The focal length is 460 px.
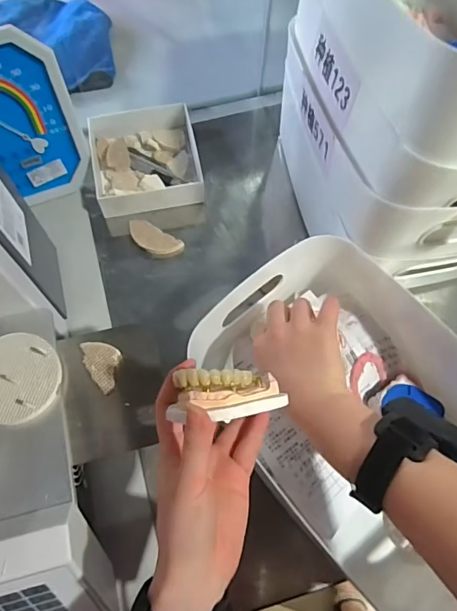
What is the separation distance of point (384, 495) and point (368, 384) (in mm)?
189

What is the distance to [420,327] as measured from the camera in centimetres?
44.4

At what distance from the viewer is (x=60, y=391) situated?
0.399 metres

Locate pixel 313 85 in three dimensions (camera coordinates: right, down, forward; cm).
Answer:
(8.3, -21.6, 45.9)

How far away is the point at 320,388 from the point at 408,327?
148 millimetres

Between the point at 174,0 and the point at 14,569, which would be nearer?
the point at 14,569

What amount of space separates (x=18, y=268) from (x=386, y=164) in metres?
0.315

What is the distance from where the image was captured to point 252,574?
0.801 metres

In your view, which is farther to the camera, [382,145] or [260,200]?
[260,200]

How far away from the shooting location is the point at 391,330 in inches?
18.92

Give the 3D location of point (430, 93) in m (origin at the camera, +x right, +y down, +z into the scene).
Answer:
(0.134, -0.141, 0.312)

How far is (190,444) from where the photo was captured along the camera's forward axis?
0.273m

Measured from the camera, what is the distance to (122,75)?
68.7 centimetres

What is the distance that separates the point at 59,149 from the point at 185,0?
37.9cm

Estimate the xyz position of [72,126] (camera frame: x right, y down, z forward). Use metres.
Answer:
(-0.187, -0.213, 0.548)

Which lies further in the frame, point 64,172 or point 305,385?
point 64,172

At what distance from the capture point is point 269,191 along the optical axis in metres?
0.602

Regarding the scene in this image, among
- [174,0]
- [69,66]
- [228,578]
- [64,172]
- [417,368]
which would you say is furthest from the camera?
[174,0]

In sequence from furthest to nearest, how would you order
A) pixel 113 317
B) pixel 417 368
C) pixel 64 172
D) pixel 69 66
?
pixel 69 66 > pixel 64 172 > pixel 113 317 > pixel 417 368

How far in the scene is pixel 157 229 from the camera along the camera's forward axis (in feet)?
1.875

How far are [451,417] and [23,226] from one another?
0.456 m

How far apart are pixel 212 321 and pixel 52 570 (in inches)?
9.05

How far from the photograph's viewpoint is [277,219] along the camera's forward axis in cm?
58.5
